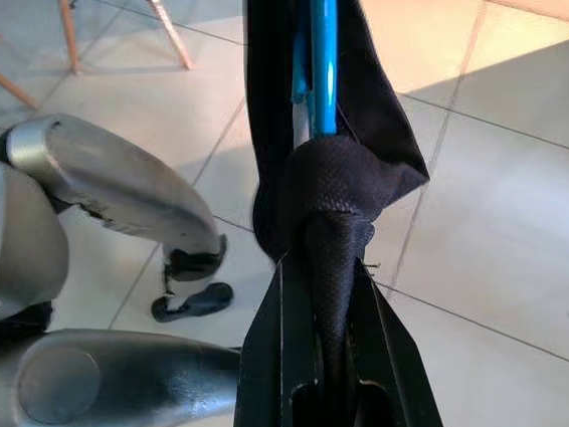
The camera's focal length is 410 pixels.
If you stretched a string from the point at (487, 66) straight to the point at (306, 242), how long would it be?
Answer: 122 cm
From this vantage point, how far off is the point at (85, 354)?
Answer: 32 cm
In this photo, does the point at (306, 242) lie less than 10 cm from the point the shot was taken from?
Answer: yes
